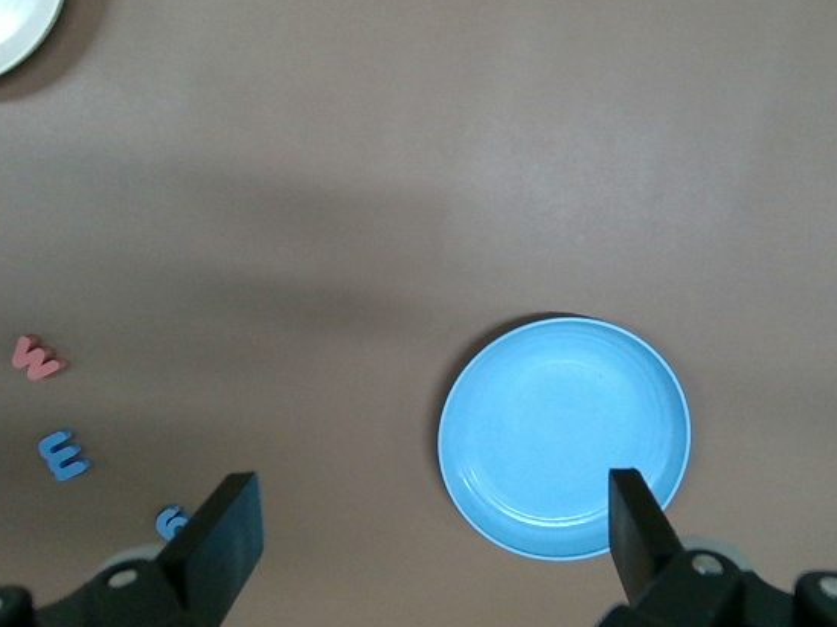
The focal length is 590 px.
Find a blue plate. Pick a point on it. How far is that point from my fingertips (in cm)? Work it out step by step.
Where the fingertips would meet: pixel (435, 478), depth ≈ 16.4 cm
Blue plate: pixel (567, 398), depth ≈ 47.3 cm
Ahead = object depth - fingertip depth = 47.3 - 16.4 = 30.9 cm
Right of the fingertips ≈ 8.6 cm
Down from the fingertips ≈ 4.9 cm
Distance = √(ahead² + right² + down²) = √(30.9² + 8.6² + 4.9²) = 32.4 cm
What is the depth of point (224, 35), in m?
0.43
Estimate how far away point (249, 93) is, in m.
0.44
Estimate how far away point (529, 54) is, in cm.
44.2
